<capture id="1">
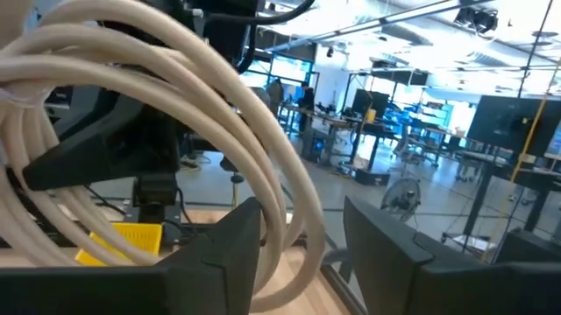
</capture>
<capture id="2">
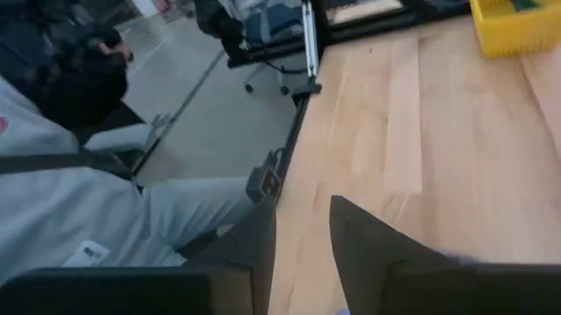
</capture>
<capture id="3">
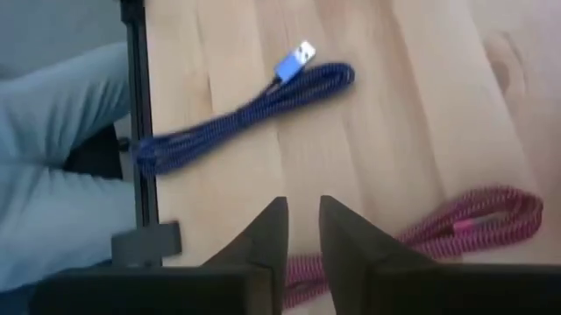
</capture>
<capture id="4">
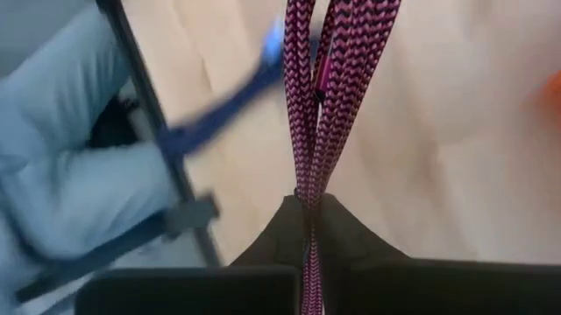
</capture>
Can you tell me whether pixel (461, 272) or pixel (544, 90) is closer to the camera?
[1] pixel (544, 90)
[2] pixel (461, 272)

[2]

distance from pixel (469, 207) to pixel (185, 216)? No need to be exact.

0.2 meters

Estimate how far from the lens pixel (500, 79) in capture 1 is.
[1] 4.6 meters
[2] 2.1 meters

[1]

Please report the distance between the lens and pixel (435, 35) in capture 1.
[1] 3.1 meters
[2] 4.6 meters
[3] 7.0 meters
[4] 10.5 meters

[2]

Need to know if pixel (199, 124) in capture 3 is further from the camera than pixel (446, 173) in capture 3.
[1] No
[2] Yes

[2]

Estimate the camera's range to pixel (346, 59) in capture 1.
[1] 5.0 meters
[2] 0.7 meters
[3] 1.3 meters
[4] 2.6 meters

[1]

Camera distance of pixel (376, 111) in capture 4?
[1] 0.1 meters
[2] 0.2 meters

[2]

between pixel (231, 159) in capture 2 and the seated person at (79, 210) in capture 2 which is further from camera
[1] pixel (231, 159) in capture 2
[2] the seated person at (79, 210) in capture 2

[1]

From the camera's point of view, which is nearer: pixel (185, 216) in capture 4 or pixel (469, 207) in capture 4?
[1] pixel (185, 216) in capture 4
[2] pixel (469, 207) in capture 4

[2]

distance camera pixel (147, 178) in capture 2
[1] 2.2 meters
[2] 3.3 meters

[1]

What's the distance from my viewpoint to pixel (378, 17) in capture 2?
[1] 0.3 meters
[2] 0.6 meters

[2]

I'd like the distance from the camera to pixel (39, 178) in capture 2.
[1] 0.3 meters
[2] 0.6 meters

[2]

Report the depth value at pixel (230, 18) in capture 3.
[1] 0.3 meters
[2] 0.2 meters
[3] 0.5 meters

[2]

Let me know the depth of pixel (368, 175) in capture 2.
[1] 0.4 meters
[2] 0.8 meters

[1]

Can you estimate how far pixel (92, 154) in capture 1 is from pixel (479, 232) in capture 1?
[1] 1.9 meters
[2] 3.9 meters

[2]

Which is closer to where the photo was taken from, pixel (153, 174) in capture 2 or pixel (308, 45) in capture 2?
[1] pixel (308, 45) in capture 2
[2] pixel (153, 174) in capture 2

[1]

